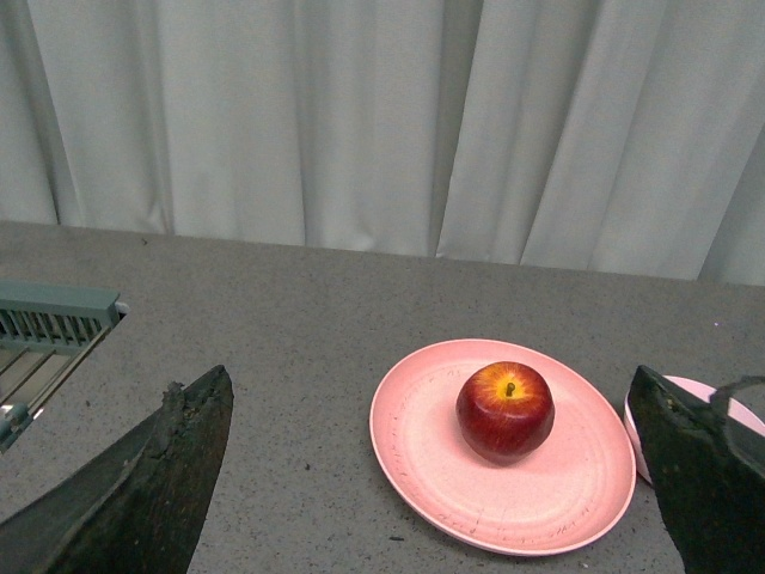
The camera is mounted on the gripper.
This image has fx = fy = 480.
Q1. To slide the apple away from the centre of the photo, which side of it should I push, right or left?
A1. left

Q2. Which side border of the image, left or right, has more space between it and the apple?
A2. left

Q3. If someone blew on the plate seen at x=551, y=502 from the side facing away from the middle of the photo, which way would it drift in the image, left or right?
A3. left

